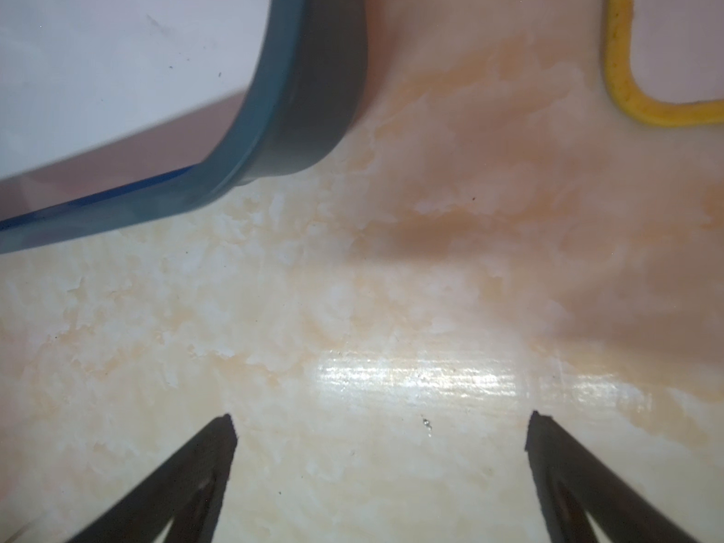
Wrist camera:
Q1. What's the camera depth reading for point (417, 122)?
A1. 12.4 cm.

Q2. Say the depth of point (175, 260).
A2. 19.3 cm.

Q3. distance camera point (475, 292)
A3. 12.9 cm.

Q4. whats closer to the camera point (326, 239) or point (610, 99)
A4. Point (610, 99).

Q5. distance from camera to point (445, 175)?
A5. 12.4 cm.

Q6. Quick one: depth of point (472, 431)?
A6. 14.2 cm.

Q7. Kindly provide the distance between point (417, 122) and point (445, 175).
A7. 2.3 cm.

